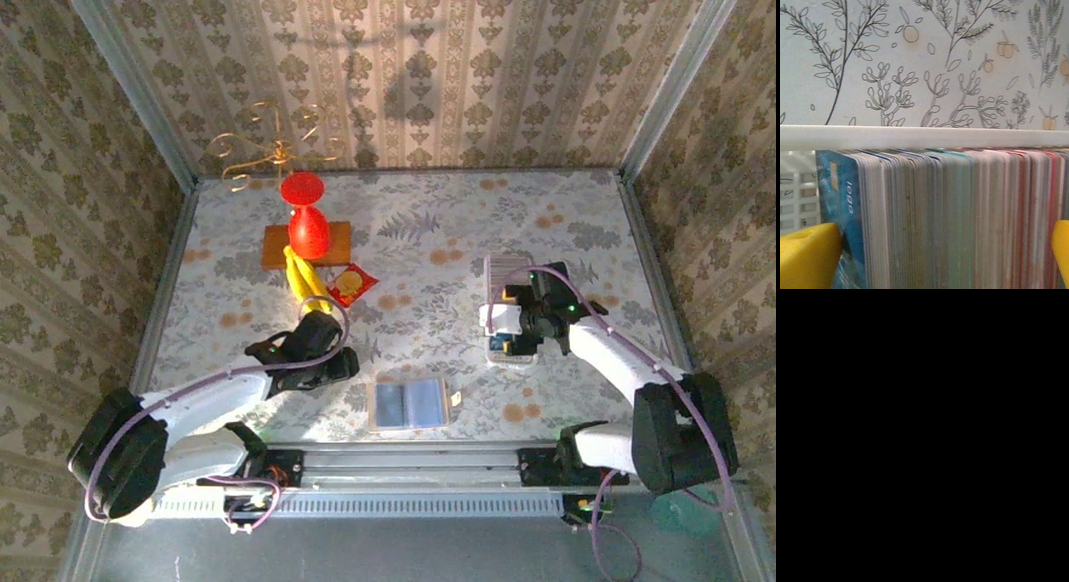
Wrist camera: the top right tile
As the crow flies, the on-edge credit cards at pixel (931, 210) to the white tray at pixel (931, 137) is 3.0 centimeters.
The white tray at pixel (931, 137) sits 9.8 centimeters from the camera.
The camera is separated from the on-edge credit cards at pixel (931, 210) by 8.4 centimeters.
